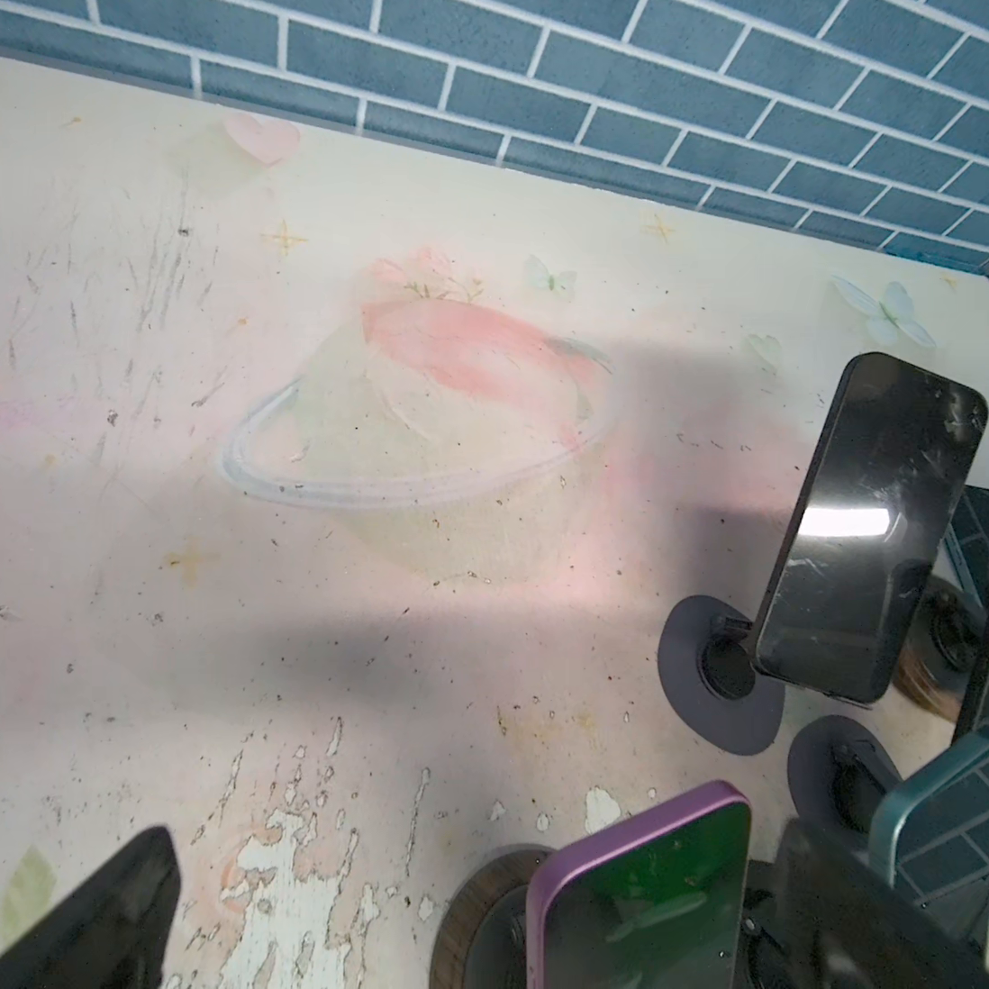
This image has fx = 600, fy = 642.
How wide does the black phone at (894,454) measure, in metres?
about 0.071 metres

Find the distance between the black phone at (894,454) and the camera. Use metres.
about 0.278 metres

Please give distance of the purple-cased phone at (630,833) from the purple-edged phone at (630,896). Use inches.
about 0.6 inches

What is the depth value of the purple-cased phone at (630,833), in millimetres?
about 159 millimetres

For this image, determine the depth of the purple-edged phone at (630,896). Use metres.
about 0.160 metres

